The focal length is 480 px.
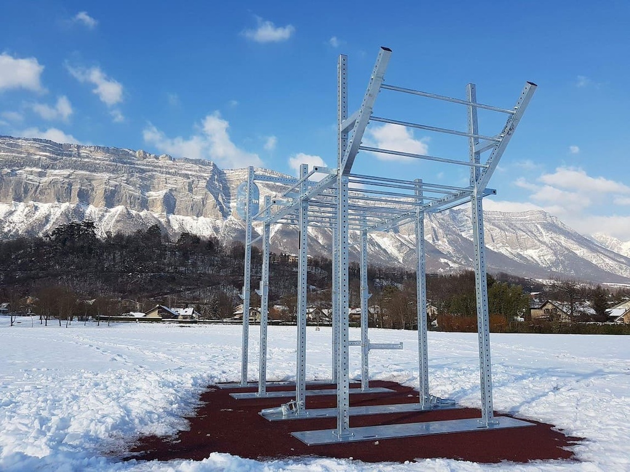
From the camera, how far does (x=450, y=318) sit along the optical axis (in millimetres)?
49188

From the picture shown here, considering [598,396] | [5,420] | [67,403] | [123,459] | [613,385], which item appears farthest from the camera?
[613,385]

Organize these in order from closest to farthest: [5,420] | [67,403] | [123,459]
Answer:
[123,459] < [5,420] < [67,403]

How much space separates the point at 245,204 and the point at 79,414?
600 centimetres

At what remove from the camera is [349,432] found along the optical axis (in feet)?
21.6

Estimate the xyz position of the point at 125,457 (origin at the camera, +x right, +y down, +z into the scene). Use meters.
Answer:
(-2.19, 2.56, 5.59)

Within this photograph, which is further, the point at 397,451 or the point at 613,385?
the point at 613,385

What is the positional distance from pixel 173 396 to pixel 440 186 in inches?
245

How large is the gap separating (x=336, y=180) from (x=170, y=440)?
4.32m

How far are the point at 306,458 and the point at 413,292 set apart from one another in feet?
219

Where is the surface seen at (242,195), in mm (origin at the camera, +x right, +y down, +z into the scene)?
(-1783, -994, 11938)

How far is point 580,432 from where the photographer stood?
697cm

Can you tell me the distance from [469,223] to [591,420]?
12.4 ft

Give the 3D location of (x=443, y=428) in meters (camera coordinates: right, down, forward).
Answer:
(1.90, 2.85, 7.16)

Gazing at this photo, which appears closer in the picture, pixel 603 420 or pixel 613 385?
pixel 603 420

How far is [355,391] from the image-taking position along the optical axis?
1075 cm

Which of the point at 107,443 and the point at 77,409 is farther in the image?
the point at 77,409

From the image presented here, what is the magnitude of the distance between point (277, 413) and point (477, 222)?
15.3 ft

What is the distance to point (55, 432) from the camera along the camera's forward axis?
6215mm

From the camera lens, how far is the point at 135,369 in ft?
46.4

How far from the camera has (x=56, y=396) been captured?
8586 millimetres

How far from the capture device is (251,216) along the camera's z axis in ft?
37.9

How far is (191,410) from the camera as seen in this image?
27.9 ft
